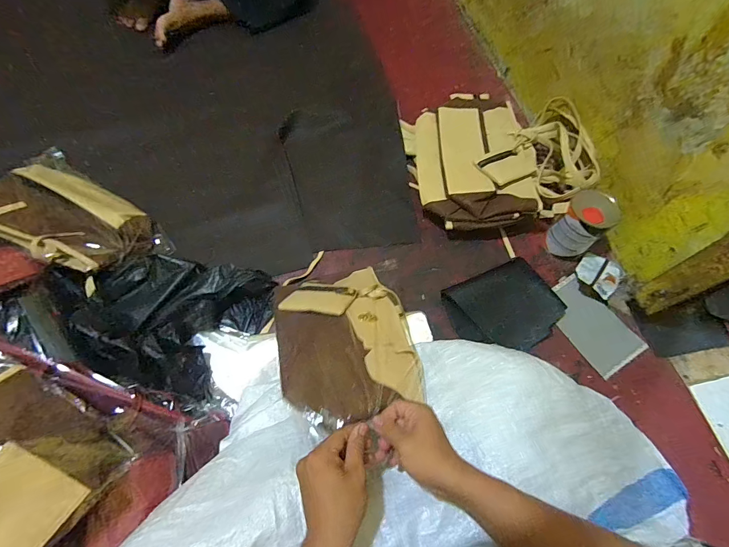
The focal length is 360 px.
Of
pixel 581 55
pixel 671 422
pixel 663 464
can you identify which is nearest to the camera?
pixel 663 464

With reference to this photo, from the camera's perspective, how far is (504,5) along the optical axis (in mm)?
1131

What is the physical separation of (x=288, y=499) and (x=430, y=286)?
1.612ft

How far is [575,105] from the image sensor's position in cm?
89.4

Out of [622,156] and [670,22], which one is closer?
[670,22]

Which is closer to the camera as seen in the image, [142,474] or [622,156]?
[142,474]

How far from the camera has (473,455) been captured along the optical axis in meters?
0.468

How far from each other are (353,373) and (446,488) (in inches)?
6.93

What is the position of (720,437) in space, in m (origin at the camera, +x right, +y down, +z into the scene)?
(0.714, 0.329, 0.689)

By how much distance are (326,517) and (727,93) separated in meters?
0.862

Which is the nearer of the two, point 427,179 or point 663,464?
point 663,464

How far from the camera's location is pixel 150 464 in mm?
530

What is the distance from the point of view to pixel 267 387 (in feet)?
2.116

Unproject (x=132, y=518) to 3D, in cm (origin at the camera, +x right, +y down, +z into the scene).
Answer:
(-31.4, 33.4, 49.8)

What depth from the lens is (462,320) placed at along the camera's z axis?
766 mm

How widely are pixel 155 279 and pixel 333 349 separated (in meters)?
0.434

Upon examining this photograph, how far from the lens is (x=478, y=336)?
75.4 cm

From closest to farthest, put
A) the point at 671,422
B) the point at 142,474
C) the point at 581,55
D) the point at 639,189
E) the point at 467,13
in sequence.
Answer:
the point at 142,474
the point at 671,422
the point at 639,189
the point at 581,55
the point at 467,13

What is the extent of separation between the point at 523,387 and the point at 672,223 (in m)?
0.508

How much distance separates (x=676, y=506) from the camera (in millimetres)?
570

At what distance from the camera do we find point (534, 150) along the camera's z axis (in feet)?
3.073

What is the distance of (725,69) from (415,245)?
61.1 cm

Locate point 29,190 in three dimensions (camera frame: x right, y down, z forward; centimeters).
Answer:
(-75.1, -18.7, 83.9)
